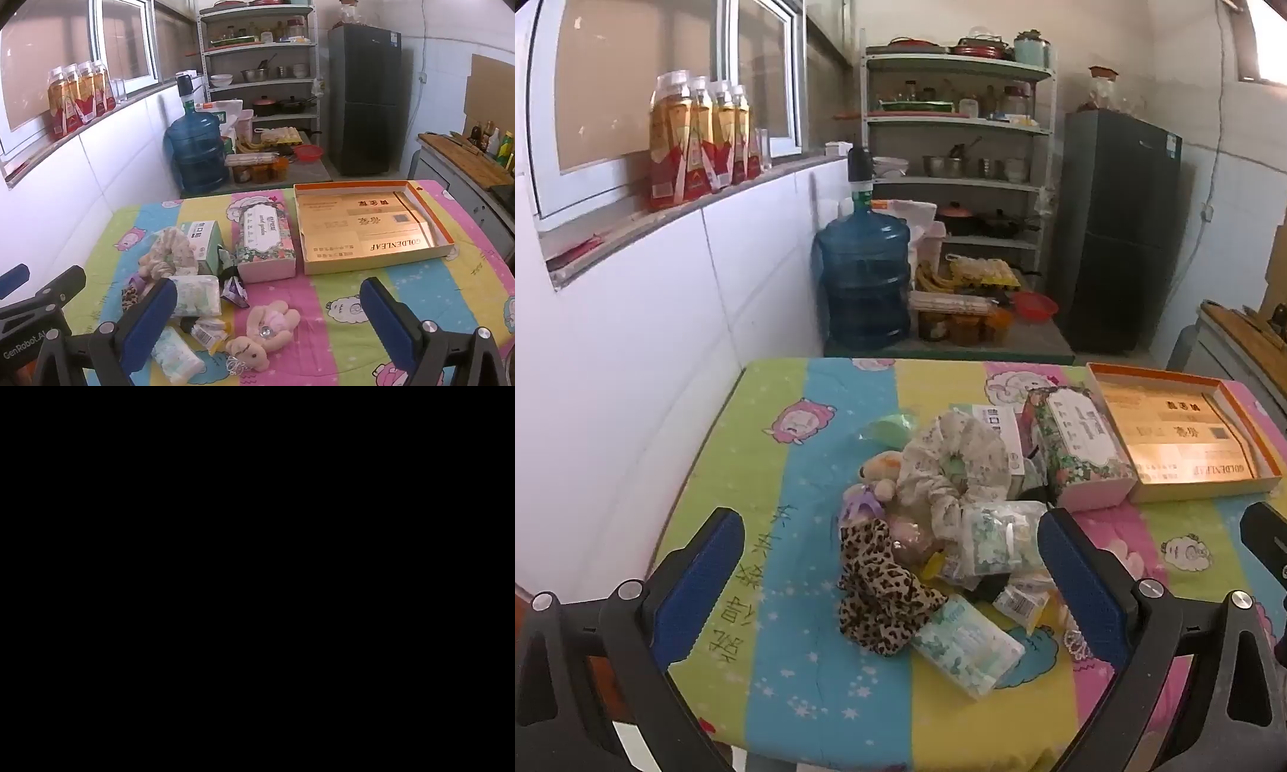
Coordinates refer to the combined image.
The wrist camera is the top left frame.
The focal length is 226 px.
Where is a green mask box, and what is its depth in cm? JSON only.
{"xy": [205, 245], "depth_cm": 33.2}
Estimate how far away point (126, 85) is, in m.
0.703
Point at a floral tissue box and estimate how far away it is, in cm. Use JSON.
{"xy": [265, 247], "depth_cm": 33.2}
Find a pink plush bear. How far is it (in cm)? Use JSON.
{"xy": [271, 325], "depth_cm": 26.0}
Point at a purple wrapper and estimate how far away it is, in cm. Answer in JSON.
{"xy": [235, 292], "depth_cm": 31.2}
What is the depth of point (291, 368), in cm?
23.6
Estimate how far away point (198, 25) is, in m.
1.306
